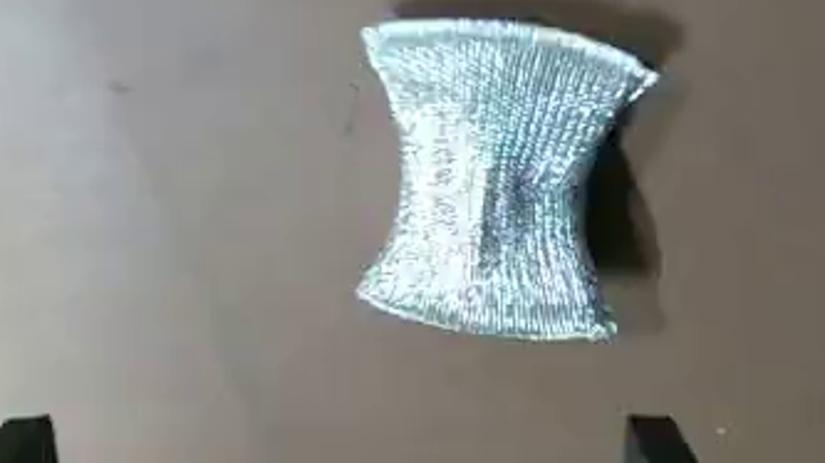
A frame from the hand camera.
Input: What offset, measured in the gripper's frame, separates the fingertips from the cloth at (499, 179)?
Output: 0.042 m right, 0.003 m up, 0.182 m forward
